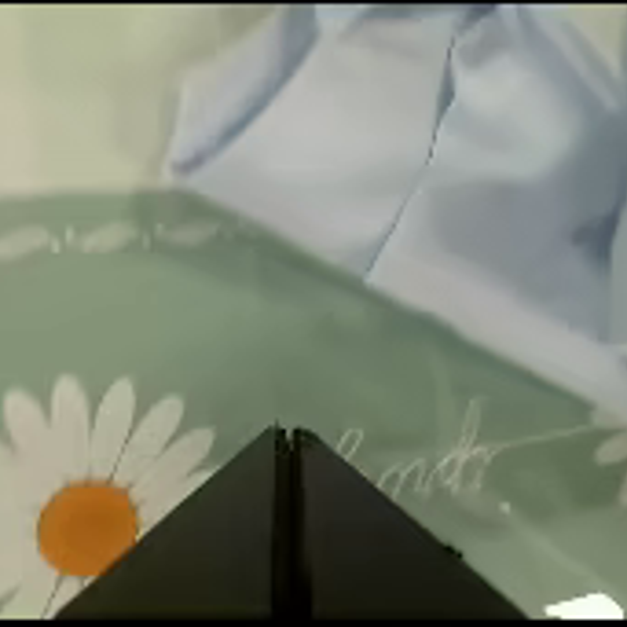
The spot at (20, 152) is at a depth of 12.6 inches.
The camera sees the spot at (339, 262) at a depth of 14.9 inches.
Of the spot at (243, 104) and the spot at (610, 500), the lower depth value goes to the spot at (243, 104).
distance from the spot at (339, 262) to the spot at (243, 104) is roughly 3.0 inches
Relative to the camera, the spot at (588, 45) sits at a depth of 17.4 inches.
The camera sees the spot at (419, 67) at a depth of 15.8 inches.
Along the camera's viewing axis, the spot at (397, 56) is 15.6 inches out.
